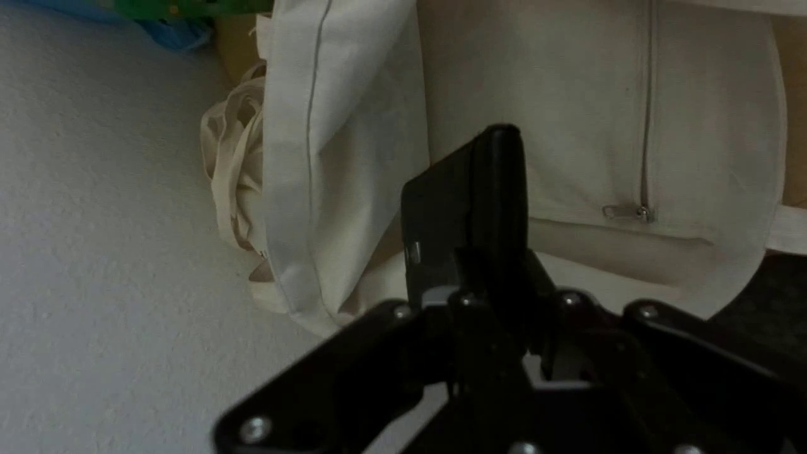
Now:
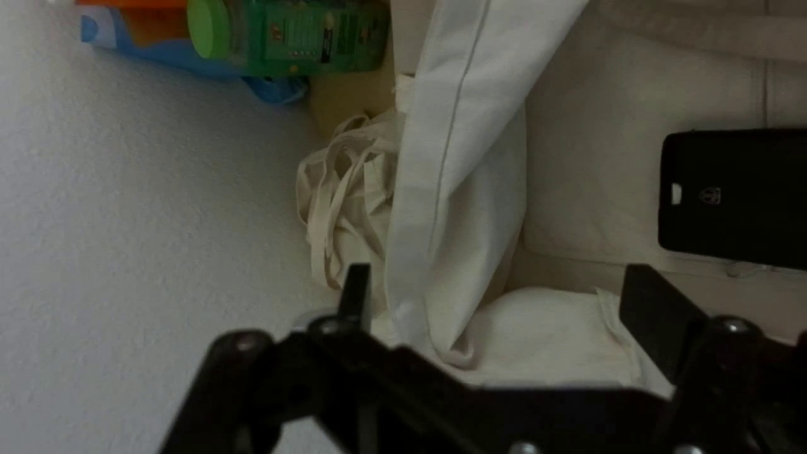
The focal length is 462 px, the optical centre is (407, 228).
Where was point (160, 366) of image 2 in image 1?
[55, 340]
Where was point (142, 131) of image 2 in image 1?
[16, 84]
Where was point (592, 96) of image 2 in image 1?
[486, 37]
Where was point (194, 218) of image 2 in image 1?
[87, 180]
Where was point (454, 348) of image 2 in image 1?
[342, 310]
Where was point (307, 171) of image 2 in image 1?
[211, 125]
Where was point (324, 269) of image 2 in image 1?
[232, 230]
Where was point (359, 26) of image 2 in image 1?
out of view
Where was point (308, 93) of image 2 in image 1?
[215, 37]
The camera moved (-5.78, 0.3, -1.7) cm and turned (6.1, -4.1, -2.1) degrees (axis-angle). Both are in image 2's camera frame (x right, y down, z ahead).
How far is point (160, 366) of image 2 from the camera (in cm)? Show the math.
In image 1: (55, 340)
Lens distortion: small
With the camera's turn undone = (55, 340) rotated by (-6.1, 4.1, 2.1) degrees = (91, 374)
Parallax in x = 91 - 160 = -69 px
Pixels from centre = 91 - 407 = -316 px
Depth = (focal length * move right - pixels from centre * move ahead) / parallax = (462 * (-5.78) - (-316) * (-1.7)) / (-69) = (-2670.36 - 537.2) / (-69) = -3207.56 / (-69) = 46.5 cm
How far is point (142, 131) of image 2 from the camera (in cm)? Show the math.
In image 1: (16, 84)
Lens distortion: small
With the camera's turn undone = (16, 84) rotated by (-6.1, 4.1, 2.1) degrees = (83, 130)
Parallax in x = 83 - 142 = -59 px
Pixels from centre = 83 - 407 = -324 px
Depth = (focal length * move right - pixels from centre * move ahead) / parallax = (462 * (-5.78) - (-324) * (-1.7)) / (-59) = (-2670.36 - 550.8) / (-59) = -3221.16 / (-59) = 54.6 cm
